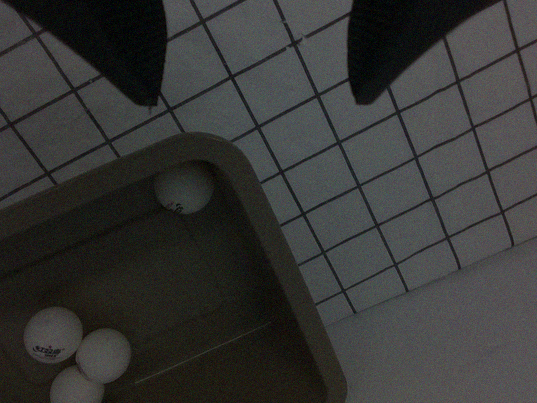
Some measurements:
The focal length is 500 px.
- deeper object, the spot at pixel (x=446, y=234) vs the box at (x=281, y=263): the spot at pixel (x=446, y=234)
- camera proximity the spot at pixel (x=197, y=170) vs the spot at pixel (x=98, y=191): the spot at pixel (x=98, y=191)
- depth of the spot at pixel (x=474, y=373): 33.4cm
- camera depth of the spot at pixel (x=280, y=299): 35.8cm
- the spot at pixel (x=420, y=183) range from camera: 39.4cm
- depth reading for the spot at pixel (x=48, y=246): 37.3cm
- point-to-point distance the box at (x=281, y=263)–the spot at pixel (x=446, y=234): 17.8cm
